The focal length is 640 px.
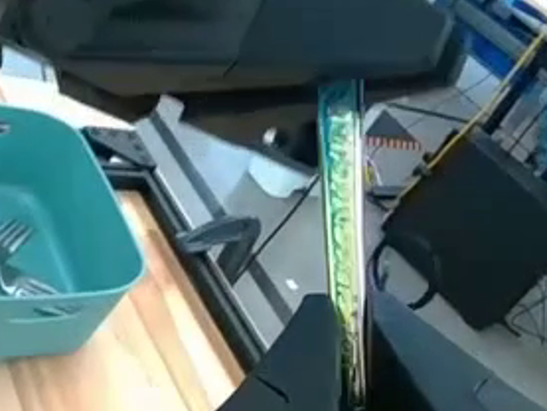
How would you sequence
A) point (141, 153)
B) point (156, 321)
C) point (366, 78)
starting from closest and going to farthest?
1. point (366, 78)
2. point (156, 321)
3. point (141, 153)

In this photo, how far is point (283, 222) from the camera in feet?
8.047

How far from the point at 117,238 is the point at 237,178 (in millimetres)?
2083

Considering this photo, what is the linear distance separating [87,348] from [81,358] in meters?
0.010

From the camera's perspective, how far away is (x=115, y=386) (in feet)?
1.527

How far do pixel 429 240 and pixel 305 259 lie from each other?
1.735 ft

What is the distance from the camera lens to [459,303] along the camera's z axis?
8.111ft

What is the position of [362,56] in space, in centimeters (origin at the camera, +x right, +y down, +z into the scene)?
(1.7, -2.7, 11.8)

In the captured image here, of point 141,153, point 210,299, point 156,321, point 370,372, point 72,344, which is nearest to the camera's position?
point 370,372

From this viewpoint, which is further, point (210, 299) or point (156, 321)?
point (210, 299)

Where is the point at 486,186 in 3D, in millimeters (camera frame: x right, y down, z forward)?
(789, -69, 2328)

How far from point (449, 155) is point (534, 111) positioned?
44.93 inches

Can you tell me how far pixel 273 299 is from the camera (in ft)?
6.751

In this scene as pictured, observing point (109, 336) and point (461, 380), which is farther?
point (109, 336)

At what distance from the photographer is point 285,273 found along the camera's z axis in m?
2.191

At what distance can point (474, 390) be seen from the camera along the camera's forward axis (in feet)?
0.226

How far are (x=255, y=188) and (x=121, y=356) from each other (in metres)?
2.096

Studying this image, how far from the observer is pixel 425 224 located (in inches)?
97.60

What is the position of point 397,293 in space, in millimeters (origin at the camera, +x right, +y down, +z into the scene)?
(469, 329, 2381)

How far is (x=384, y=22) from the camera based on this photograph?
117 millimetres

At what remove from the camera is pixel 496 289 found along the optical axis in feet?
7.827

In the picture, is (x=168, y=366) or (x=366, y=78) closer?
(x=366, y=78)

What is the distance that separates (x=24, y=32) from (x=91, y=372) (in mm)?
380
